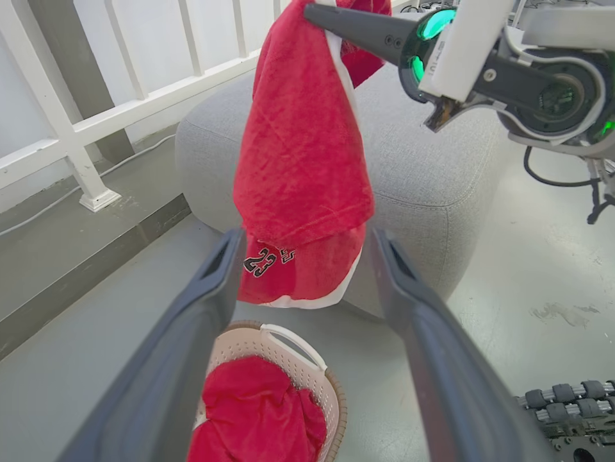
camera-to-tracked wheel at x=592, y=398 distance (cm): 36.5
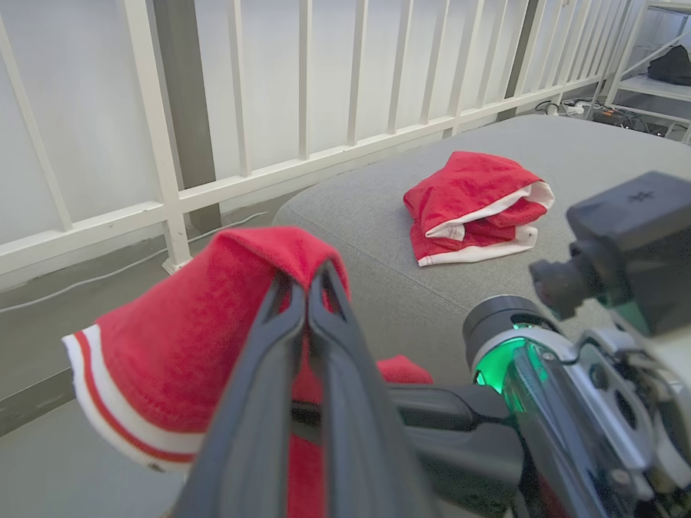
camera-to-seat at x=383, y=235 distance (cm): 54.9
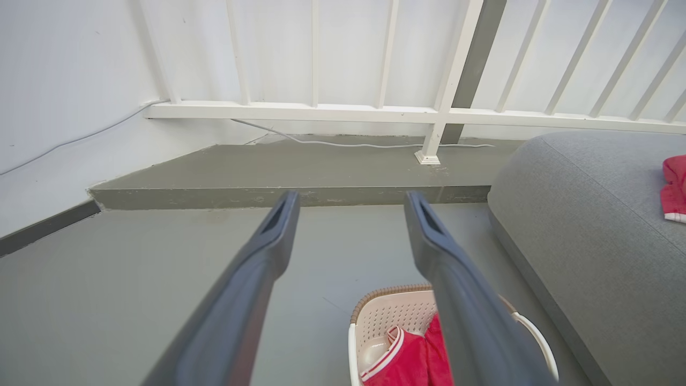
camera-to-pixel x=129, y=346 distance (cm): 47.5
